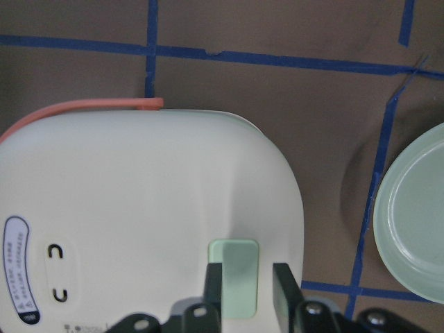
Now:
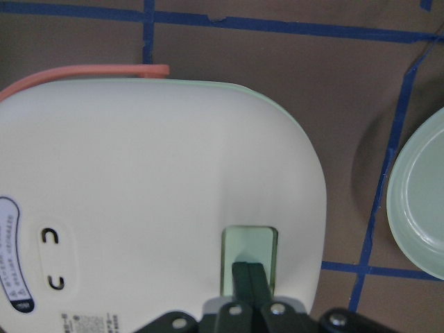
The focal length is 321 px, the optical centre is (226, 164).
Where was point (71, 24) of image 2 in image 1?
[79, 56]
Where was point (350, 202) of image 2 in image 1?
[340, 224]
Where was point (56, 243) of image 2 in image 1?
[61, 258]
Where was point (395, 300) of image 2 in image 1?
hidden
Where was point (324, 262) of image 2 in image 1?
[316, 283]
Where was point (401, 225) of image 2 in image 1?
[388, 246]
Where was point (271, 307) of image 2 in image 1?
on the gripper
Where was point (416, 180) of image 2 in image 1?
[401, 202]
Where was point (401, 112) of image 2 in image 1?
[385, 139]
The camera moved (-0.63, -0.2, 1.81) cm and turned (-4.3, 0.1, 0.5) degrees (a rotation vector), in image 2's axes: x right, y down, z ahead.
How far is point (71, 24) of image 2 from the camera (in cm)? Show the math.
In image 1: (79, 56)
Lens distortion: small
With the camera's turn undone = (79, 56) rotated by (4.3, -0.1, -0.5) degrees = (73, 30)
Disparity in y = 30 - 24 = 6 px, too small to triangulate
Depth by eye ≈ 30.1 cm
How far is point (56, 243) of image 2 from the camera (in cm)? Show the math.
In image 1: (61, 258)
Lens distortion: small
With the camera's turn undone = (61, 258) rotated by (4.3, -0.1, -0.5) degrees = (64, 234)
Disparity in y = 234 - 243 = -9 px, too small to triangulate
Depth by eye ≈ 15.2 cm
